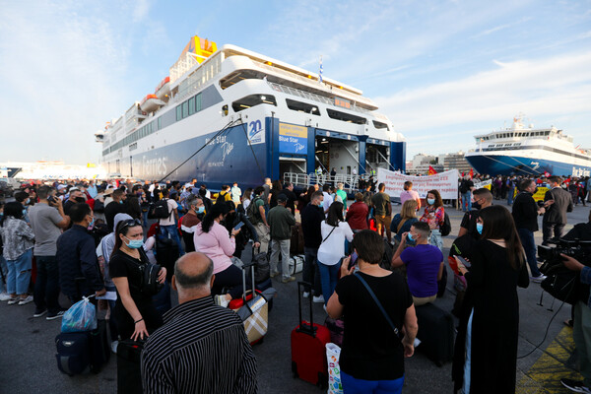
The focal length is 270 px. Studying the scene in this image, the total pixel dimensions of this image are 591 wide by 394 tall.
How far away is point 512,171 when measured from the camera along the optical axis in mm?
28906

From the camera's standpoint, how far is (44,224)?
386 cm

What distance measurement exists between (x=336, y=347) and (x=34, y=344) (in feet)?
11.9

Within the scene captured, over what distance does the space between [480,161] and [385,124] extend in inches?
663

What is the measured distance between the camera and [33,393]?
2.46 meters

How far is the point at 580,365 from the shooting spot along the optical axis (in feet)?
8.65

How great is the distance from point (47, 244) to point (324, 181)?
11947 millimetres

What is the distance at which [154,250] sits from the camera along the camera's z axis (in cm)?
564

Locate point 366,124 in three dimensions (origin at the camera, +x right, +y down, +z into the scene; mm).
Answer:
(4914, -4982, 18344)

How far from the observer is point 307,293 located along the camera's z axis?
4.43m

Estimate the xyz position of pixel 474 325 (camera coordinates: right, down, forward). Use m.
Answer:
(1.34, 0.97, 2.00)

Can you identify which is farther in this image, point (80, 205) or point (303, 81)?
point (303, 81)

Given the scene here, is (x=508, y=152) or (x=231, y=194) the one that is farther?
(x=508, y=152)

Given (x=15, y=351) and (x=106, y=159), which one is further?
(x=106, y=159)

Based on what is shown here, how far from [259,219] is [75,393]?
371cm

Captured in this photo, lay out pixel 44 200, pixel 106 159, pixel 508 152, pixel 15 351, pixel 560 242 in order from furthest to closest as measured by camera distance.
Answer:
1. pixel 106 159
2. pixel 508 152
3. pixel 44 200
4. pixel 15 351
5. pixel 560 242

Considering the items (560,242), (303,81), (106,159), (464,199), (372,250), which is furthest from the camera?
(106,159)

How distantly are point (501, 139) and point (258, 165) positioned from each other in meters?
35.0

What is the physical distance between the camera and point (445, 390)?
8.02ft

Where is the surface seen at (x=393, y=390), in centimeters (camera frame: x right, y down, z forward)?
(60, 118, 163)

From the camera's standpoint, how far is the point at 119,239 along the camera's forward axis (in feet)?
8.39

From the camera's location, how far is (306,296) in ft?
14.4

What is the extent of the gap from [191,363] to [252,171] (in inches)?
512
